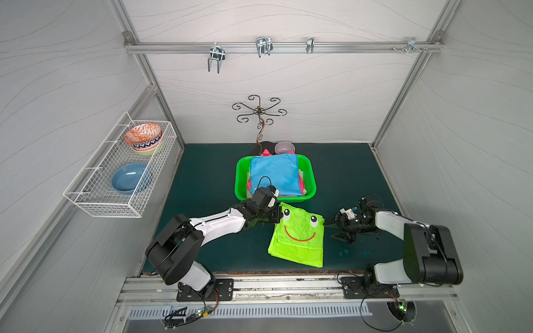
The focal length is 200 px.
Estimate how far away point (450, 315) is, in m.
0.712
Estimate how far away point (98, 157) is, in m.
0.644
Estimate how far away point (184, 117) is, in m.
1.091
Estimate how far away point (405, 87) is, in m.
0.959
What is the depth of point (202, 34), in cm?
80.6
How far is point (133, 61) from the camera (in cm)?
83.6
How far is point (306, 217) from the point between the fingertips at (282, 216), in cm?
11.2
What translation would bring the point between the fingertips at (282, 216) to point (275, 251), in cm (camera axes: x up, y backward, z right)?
-12.4, 6.0, -3.2
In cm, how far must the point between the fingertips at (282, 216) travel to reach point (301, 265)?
20.2
